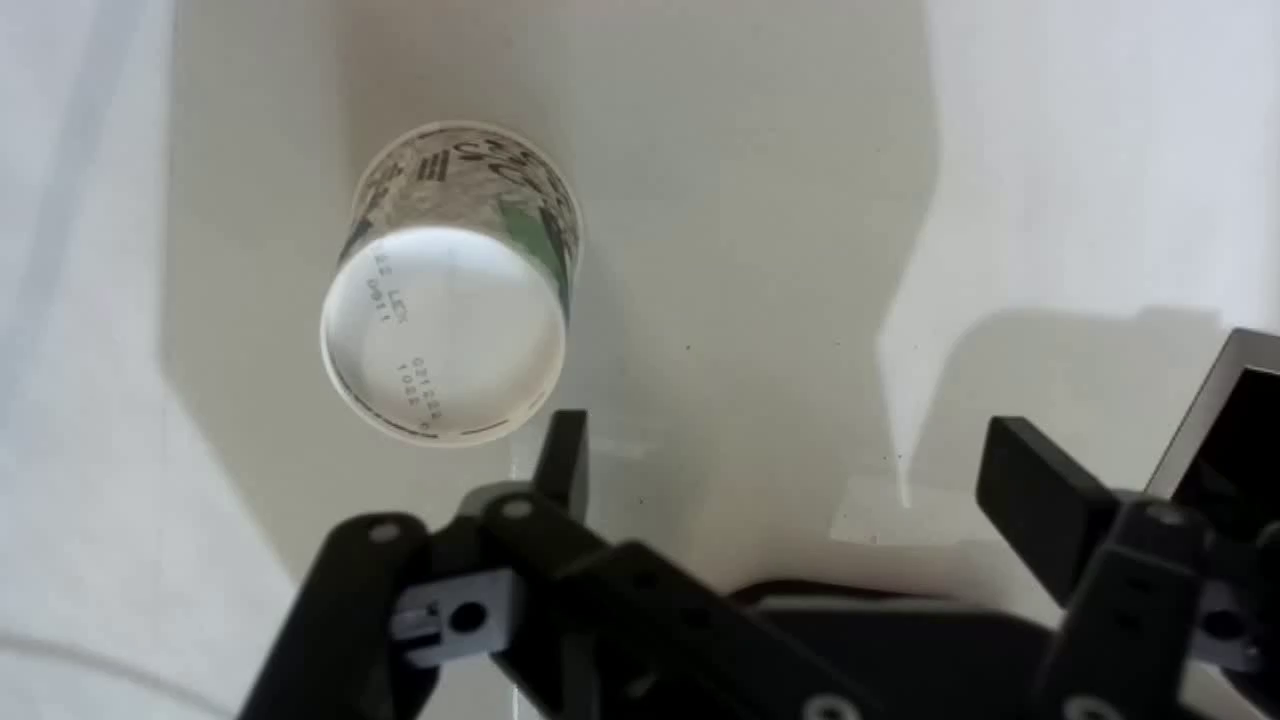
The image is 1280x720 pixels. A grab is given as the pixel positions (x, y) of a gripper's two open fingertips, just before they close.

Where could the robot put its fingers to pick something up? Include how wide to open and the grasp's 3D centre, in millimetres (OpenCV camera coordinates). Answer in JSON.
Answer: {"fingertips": [[310, 237], [601, 308]], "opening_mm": 79, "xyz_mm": [-49, -24, 200]}

